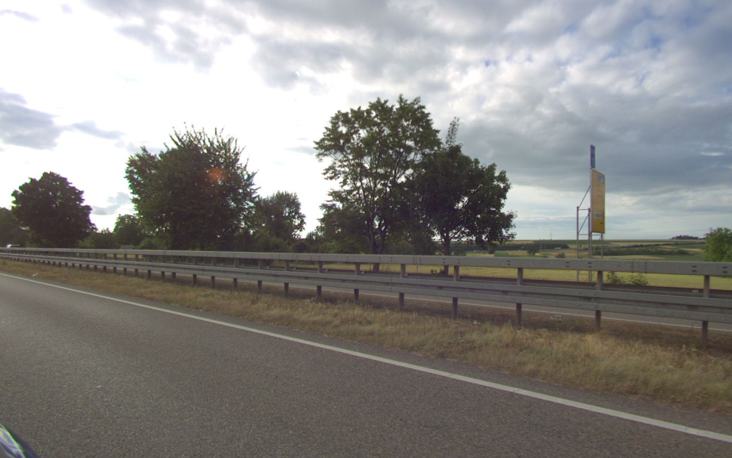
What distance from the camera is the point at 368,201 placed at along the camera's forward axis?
24.9 meters

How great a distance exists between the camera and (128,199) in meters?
41.7

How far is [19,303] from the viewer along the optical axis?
1031 centimetres

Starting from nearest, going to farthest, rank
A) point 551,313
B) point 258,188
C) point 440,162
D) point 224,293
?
point 551,313
point 224,293
point 440,162
point 258,188

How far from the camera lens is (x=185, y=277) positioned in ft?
59.0

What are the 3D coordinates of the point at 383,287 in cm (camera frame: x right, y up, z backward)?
(39, -124, -928)

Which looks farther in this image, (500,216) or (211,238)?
(211,238)

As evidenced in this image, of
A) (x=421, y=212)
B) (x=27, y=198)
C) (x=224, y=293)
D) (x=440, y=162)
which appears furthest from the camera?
(x=27, y=198)

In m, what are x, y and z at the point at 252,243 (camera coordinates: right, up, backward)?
(-9.38, -1.19, -35.15)

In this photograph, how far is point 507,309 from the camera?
9.03 metres

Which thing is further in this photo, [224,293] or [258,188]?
[258,188]

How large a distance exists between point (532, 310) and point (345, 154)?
17982 millimetres

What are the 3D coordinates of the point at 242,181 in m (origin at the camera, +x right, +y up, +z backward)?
(-10.74, 3.99, -36.92)

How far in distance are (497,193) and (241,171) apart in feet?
91.2

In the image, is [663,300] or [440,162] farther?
[440,162]

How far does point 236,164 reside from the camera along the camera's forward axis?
1582 inches

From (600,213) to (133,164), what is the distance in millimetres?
40933

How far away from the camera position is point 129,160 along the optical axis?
41428mm

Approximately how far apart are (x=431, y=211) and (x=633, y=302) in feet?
53.8

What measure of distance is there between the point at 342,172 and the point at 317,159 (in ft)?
8.10

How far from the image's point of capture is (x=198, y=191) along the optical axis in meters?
35.7

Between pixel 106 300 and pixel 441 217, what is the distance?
15768 mm

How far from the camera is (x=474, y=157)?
72.2 ft
